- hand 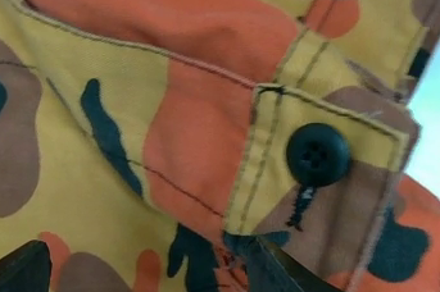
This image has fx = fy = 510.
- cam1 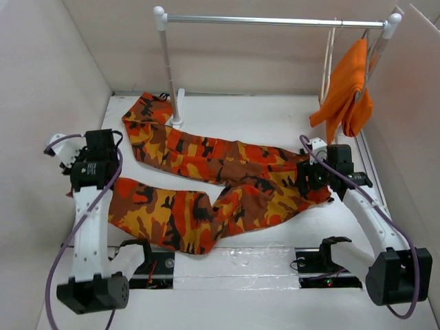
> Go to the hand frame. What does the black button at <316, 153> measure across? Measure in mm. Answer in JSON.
{"answer_mm": 17}
